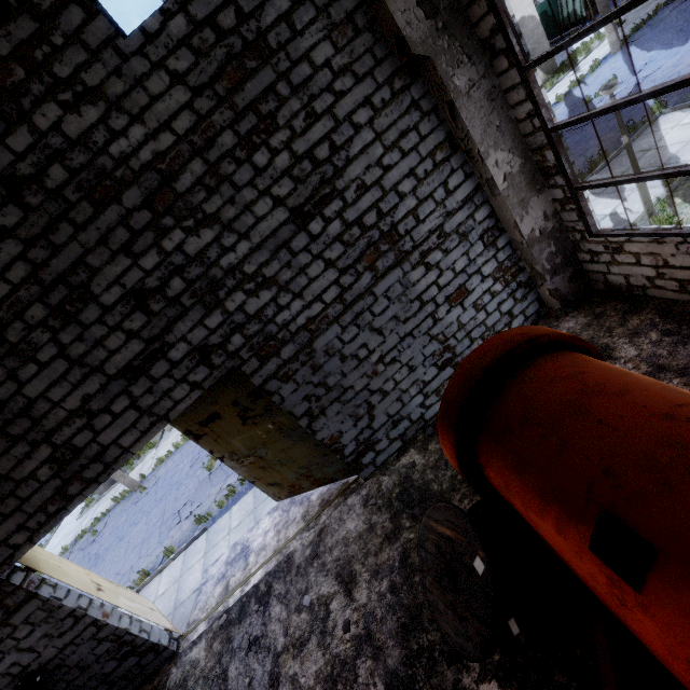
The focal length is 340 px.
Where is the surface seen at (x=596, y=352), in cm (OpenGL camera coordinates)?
(333, -9, -456)

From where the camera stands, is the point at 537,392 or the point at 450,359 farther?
the point at 450,359

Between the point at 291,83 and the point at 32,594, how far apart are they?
980cm

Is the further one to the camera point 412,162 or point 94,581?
point 94,581

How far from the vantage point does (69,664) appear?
6898mm

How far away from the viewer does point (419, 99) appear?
5.62 m

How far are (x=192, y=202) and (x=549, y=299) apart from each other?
22.9 ft

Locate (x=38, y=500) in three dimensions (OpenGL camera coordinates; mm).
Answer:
(-5185, -2634, -5832)

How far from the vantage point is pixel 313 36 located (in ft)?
16.4

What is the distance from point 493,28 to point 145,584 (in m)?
16.2

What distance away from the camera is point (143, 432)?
598 centimetres

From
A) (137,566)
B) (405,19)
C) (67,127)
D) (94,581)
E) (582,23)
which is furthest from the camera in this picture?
(582,23)

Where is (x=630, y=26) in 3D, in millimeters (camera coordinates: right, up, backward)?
(17332, 19363, -20969)

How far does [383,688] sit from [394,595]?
1.07 meters

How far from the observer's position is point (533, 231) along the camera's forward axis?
642 cm

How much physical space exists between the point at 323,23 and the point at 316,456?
7.64 meters

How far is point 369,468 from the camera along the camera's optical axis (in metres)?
7.48

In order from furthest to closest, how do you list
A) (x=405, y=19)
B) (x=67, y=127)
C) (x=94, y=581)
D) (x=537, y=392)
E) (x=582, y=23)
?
(x=582, y=23)
(x=94, y=581)
(x=405, y=19)
(x=67, y=127)
(x=537, y=392)

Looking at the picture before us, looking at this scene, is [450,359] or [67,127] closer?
[67,127]

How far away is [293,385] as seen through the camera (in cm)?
646

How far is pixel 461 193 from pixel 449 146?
0.82m

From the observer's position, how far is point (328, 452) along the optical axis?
754cm

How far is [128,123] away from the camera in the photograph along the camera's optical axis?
4.72 m
